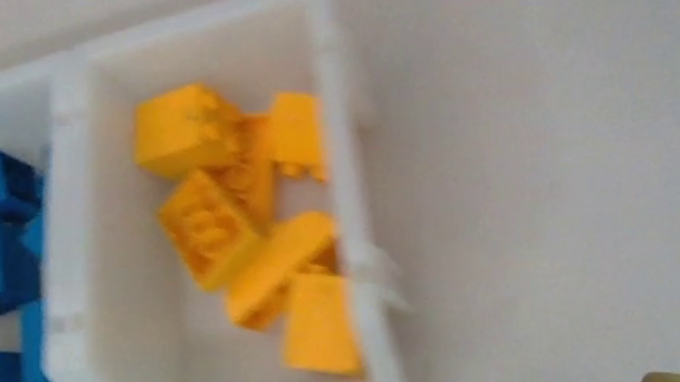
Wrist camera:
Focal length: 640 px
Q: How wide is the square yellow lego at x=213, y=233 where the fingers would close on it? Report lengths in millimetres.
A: My estimate is 34 mm.
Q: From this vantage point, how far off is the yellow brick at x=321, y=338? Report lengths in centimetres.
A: Around 25.7 cm.
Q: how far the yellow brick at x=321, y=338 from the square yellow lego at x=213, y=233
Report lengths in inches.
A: 2.5 in or so.
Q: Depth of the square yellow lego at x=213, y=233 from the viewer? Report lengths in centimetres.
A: Roughly 27.4 cm from the viewpoint.
